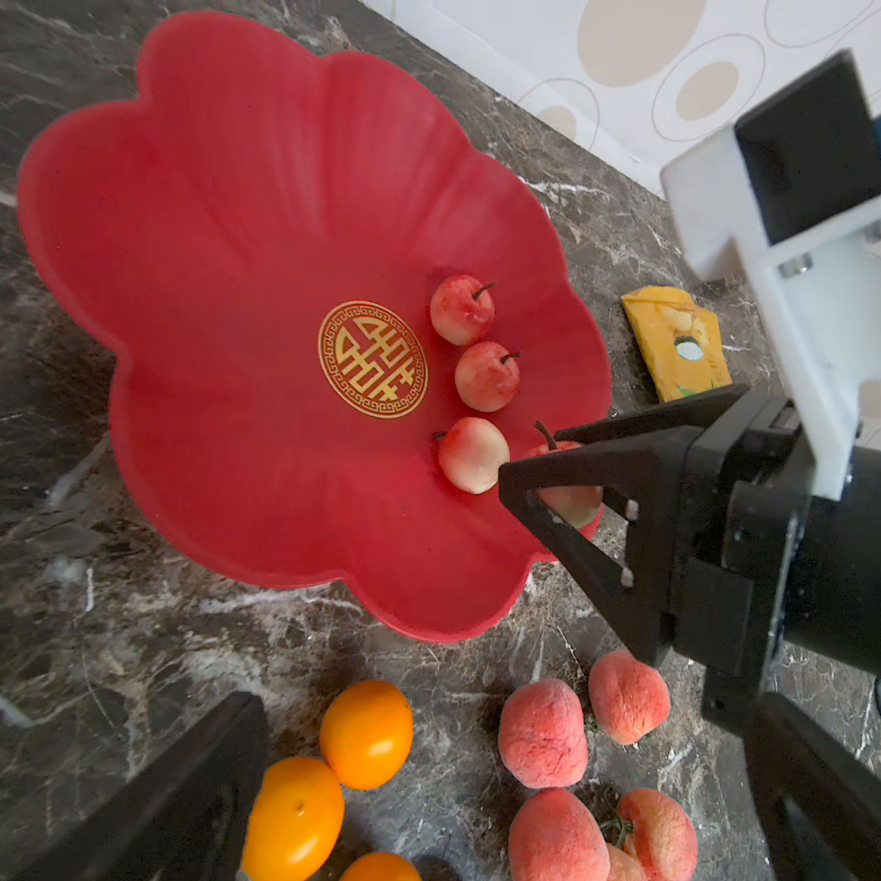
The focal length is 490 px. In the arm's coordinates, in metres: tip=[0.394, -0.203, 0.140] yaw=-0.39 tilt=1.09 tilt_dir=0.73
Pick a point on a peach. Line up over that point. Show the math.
Peach: at (542, 744)
Going straight down, the gripper lands at: (284, 708)
Error right in the image ≈ 0.101 m
Error up in the image ≈ -0.014 m
Image right, in the arm's axes = (cos(yaw), sin(yaw)) = (cos(-0.39), sin(-0.39)) = (0.925, -0.380)
Image up, in the arm's axes = (-sin(yaw), cos(yaw)) = (0.380, 0.925)
Move = error right × image right + error up × image up = 0.101 × (0.925, -0.380) + (-0.014) × (0.380, 0.925) = (0.088, -0.051) m
Goal = tip + move = (0.394, -0.203) + (0.088, -0.051) = (0.482, -0.254) m
Distance to move = √(0.088² + (-0.051)²) = 0.102 m
Lined up before the move (within 0.02 m)? 0.102 ≥ 0.02, so no
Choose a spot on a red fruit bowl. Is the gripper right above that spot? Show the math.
Red fruit bowl: at (254, 212)
Going straight down, the gripper lands at: (284, 708)
Error right in the image ≈ -0.054 m
Error up in the image ≈ 0.184 m
Image right, in the arm's axes = (cos(yaw), sin(yaw)) = (cos(-0.39), sin(-0.39)) = (0.925, -0.380)
Image up, in the arm's axes = (-sin(yaw), cos(yaw)) = (0.380, 0.925)
Move = error right × image right + error up × image up = -0.054 × (0.925, -0.380) + 0.184 × (0.380, 0.925) = (0.020, 0.191) m
Goal = tip + move = (0.394, -0.203) + (0.020, 0.191) = (0.414, -0.012) m
Distance to move = √(0.020² + 0.191²) = 0.192 m
Lined up (within 0.02 m)? 0.192 ≥ 0.02, so no
